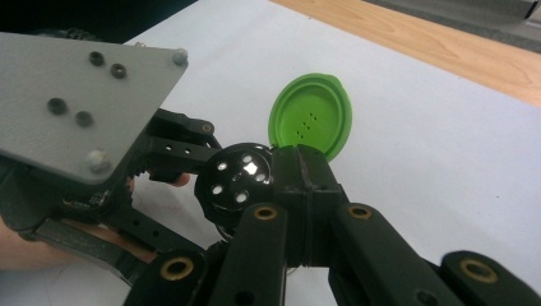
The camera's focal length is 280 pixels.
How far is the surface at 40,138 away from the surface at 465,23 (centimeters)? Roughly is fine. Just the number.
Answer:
132
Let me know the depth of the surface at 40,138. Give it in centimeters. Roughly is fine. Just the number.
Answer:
7
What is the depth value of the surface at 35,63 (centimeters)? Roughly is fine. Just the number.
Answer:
8
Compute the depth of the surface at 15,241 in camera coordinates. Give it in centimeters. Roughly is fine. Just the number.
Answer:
14
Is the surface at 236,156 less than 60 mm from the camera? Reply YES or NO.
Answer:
NO
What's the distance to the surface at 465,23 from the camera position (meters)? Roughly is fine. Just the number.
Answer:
1.02
